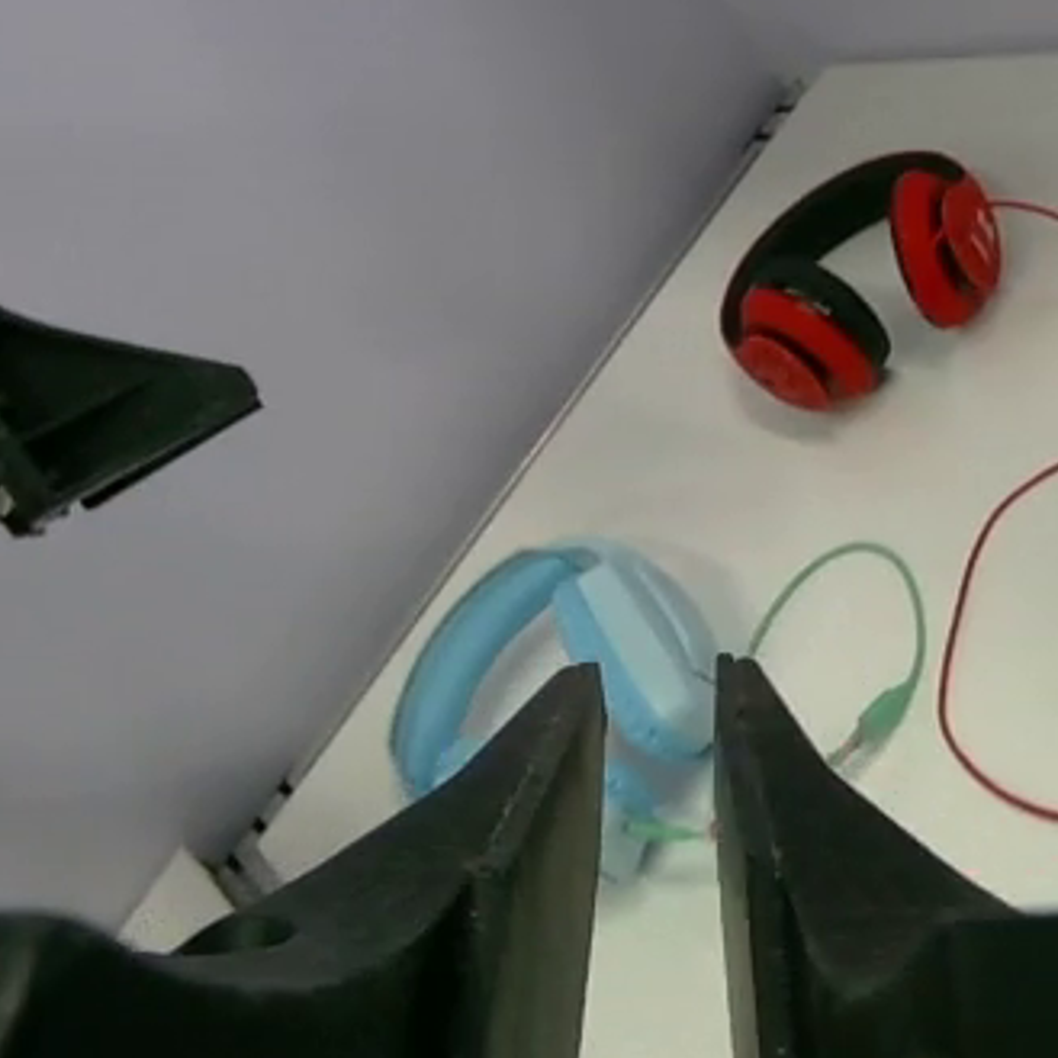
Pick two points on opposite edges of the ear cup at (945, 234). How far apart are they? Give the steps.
Physical size: about 7.5 cm
Opposite edges: (945, 181), (945, 326)
Size in the image = 326 - 181 = 145 px
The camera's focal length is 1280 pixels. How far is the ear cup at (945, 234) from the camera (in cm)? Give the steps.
Distance from the camera = focal length * physical size / size in the image = 1280 * 7.5 / 145 = 66.2 cm
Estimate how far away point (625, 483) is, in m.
0.808
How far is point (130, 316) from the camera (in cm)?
76.6
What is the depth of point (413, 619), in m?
0.869
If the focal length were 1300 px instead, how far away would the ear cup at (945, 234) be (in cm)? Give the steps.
Distance from the camera = focal length * physical size / size in the image = 1300 * 7.5 / 145 = 67.2 cm
